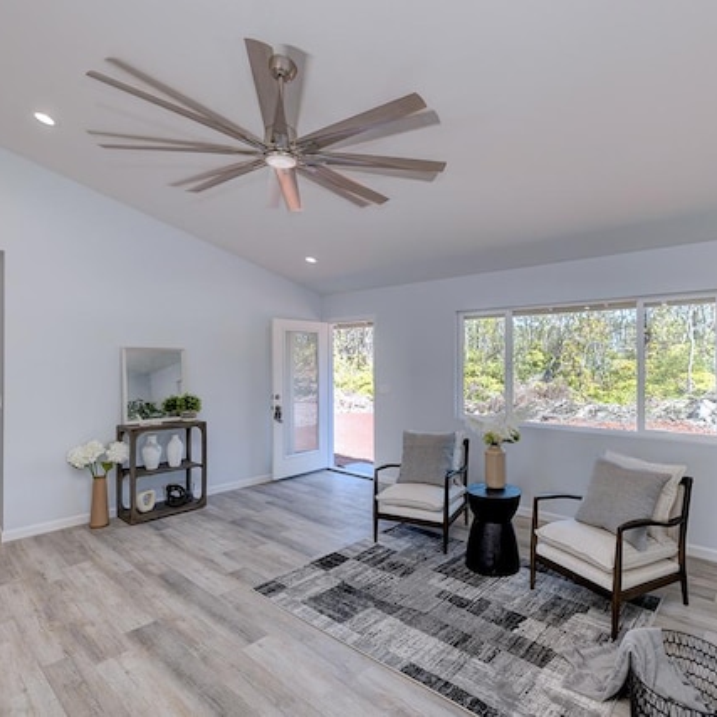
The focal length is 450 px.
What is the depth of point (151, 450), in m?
4.547
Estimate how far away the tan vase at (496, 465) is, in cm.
346.1
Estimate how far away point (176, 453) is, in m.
4.676
